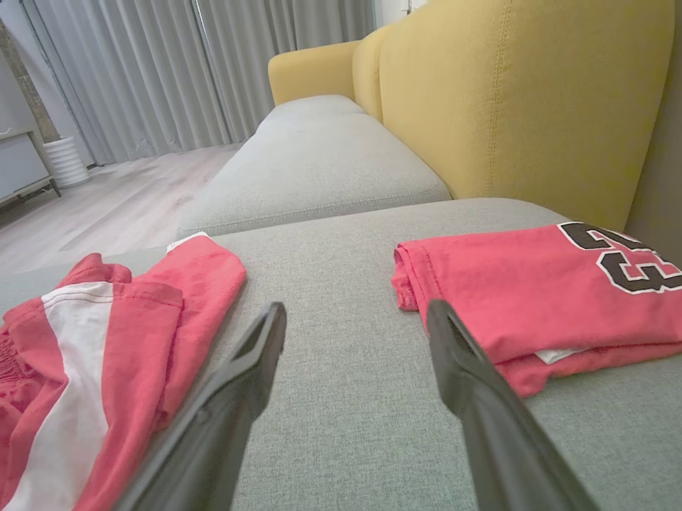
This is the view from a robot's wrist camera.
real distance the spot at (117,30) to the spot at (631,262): 423 cm
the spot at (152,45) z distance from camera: 332 cm
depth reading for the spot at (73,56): 331 cm
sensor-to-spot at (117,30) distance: 325 cm
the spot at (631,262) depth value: 26 cm
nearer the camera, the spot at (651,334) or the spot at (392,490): the spot at (392,490)
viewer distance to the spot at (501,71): 54 cm
